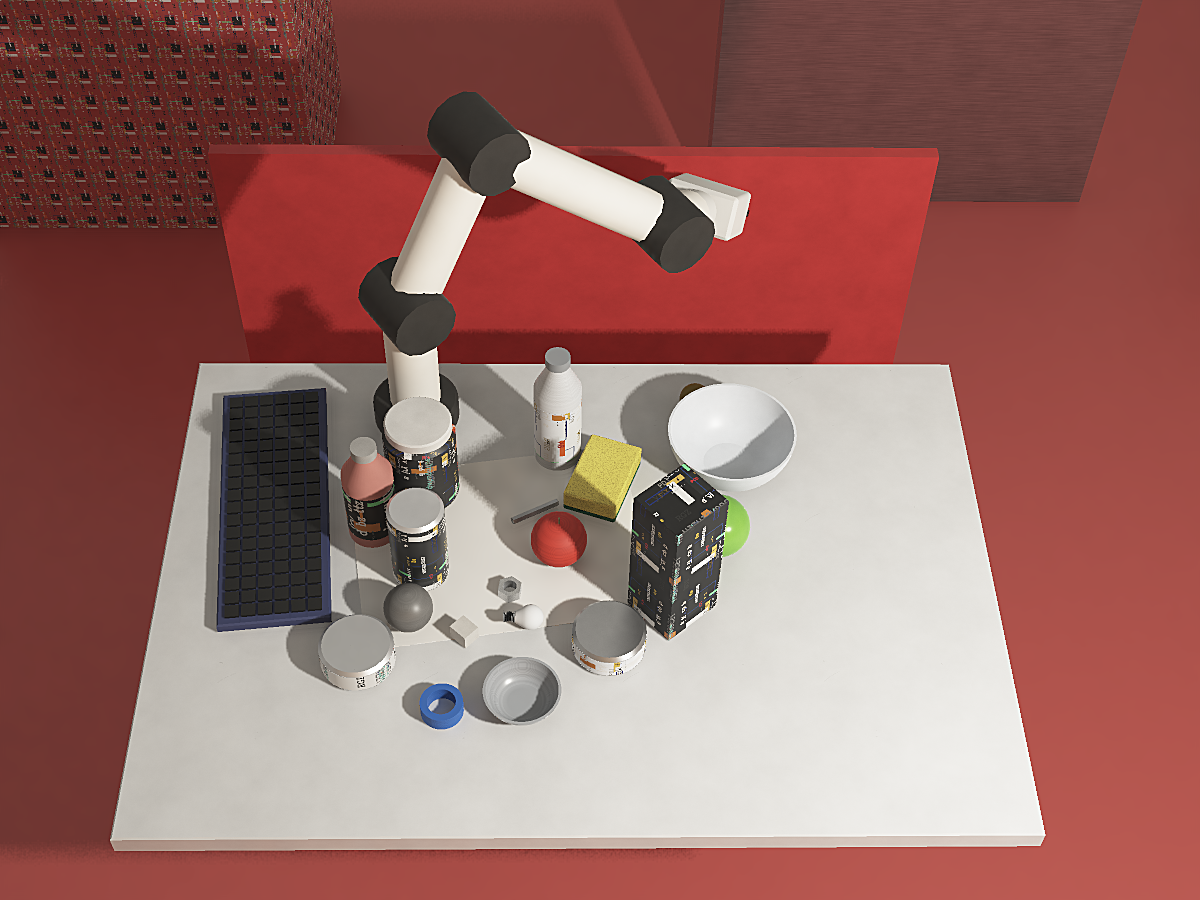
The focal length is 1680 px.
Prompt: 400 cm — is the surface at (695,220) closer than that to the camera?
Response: yep

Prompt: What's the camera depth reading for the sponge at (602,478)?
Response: 204 cm

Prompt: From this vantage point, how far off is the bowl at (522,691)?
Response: 188 cm

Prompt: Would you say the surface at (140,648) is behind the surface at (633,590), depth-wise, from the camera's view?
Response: yep

